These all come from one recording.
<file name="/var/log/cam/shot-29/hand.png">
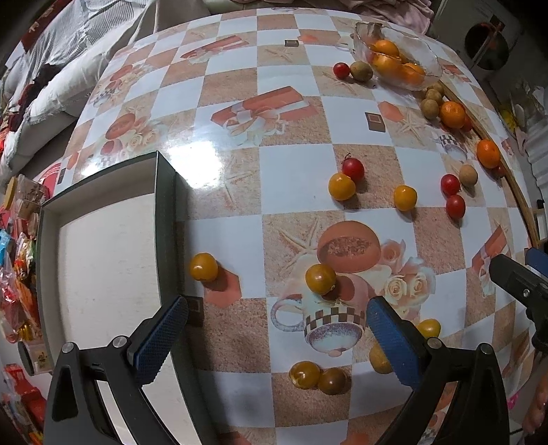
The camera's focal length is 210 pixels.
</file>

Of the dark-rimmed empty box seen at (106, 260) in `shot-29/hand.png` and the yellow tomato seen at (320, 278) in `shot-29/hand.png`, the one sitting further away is the dark-rimmed empty box.
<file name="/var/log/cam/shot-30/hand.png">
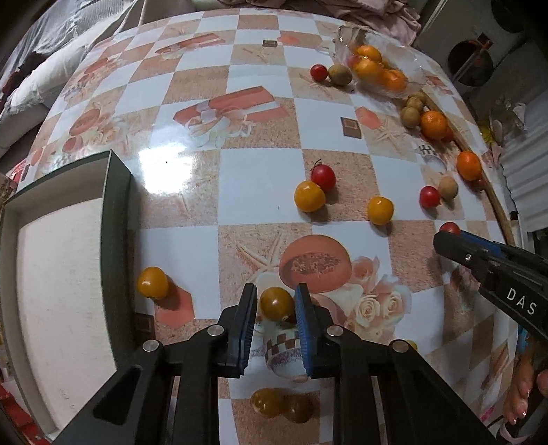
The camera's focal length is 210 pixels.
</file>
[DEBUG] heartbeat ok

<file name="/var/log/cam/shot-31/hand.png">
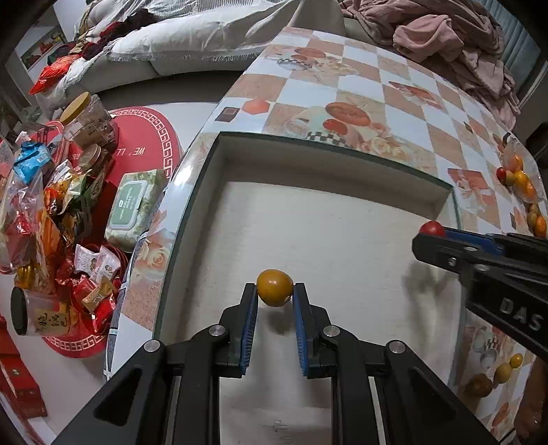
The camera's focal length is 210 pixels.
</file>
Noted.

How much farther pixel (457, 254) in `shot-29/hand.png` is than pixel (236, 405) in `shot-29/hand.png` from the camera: two centimetres.
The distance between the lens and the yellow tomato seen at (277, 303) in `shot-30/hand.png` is twelve centimetres.
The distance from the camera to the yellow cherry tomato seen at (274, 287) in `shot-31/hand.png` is eleven centimetres.
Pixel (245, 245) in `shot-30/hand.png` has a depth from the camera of fourteen centimetres.
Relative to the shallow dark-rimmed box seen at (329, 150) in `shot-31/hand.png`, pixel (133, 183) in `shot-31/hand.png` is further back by nineteen centimetres.
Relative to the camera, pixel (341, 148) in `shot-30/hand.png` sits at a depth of eighteen centimetres.
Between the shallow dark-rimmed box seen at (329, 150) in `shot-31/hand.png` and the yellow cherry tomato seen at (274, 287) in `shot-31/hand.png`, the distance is eleven centimetres.
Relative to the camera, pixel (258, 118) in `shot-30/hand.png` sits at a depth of seventeen centimetres.
